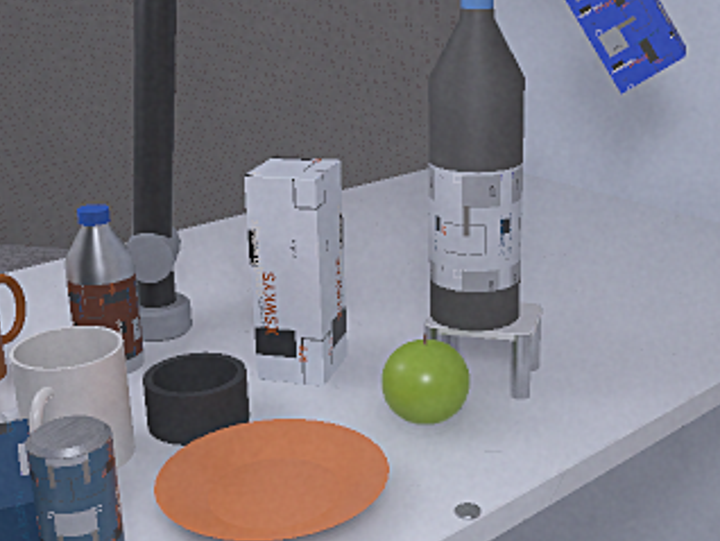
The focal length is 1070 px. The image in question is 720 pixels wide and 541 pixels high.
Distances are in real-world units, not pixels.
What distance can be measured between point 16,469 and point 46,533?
0.08 metres

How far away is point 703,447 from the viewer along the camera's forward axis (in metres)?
1.63

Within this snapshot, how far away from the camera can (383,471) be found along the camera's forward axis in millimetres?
864

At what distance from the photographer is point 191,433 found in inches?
37.58

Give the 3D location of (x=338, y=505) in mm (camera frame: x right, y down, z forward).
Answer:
(-16, 185, 843)

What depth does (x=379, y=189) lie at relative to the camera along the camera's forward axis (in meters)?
1.72

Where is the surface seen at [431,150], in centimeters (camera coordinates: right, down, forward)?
(6.6, -11.0, 97.7)

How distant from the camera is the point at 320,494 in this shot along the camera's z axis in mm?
866

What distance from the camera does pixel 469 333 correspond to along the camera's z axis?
1009 millimetres

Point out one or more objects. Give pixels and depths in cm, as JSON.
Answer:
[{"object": "box", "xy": [297, 268], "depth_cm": 102.2}]

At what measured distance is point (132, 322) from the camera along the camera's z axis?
1.09 meters

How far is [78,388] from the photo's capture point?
0.88 metres
